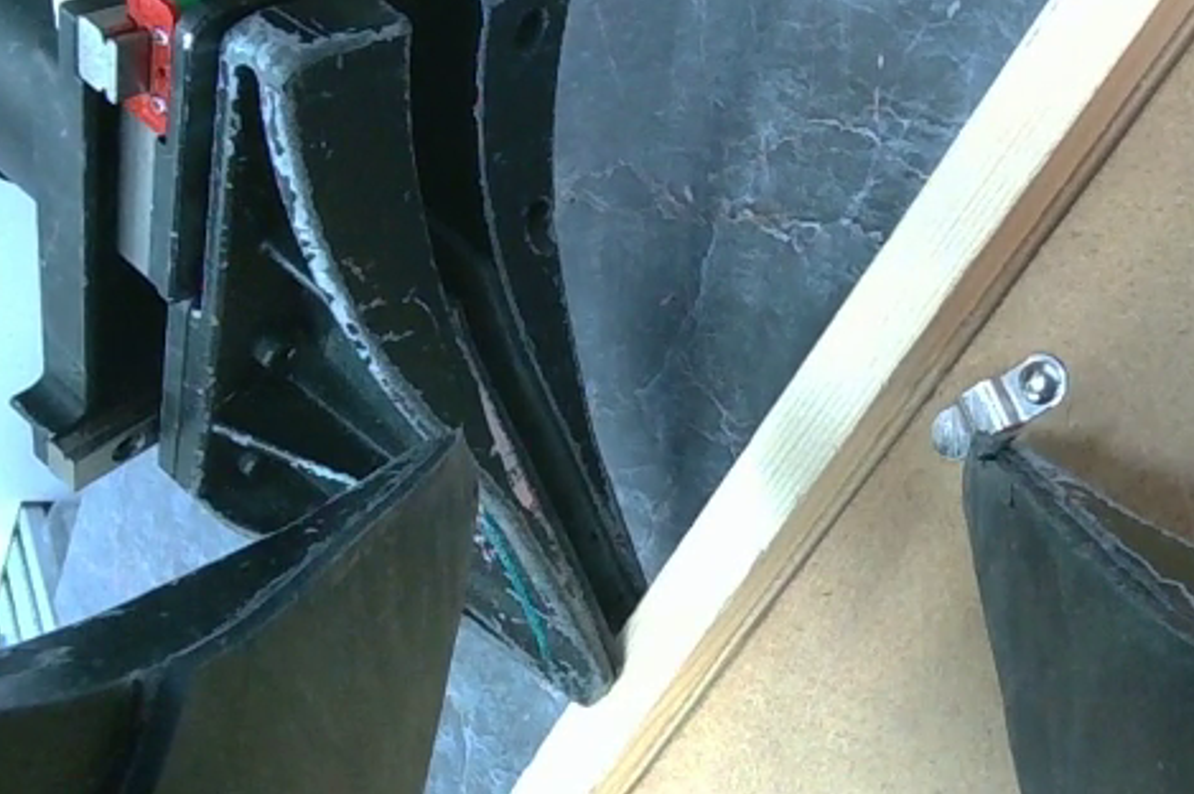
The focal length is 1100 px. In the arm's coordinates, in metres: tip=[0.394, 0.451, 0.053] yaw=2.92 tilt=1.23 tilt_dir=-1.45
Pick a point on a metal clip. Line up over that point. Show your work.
Metal clip: at (994, 408)
Spot straight below the gripper: (838, 469)
Offset right in the image ~ 0.023 m
Offset up in the image ~ 0.007 m
Image right, in the arm's axes = (cos(yaw), sin(yaw)) = (cos(2.92), sin(2.92)) = (-0.976, 0.220)
Image up, in the arm's axes = (-sin(yaw), cos(yaw)) = (-0.220, -0.976)
Move = offset right * image right + offset up * image up = 0.023 * (-0.976, 0.220) + 0.007 * (-0.220, -0.976) = (-0.024, -0.002) m
Goal = tip + move = (0.394, 0.451) + (-0.024, -0.002) = (0.370, 0.449) m
Length of the move = sqrt((-0.024)**2 + (-0.002)**2) = 0.024 m
Lined up before moving (within 0.02 m)? 0.024 >= 0.02, so no
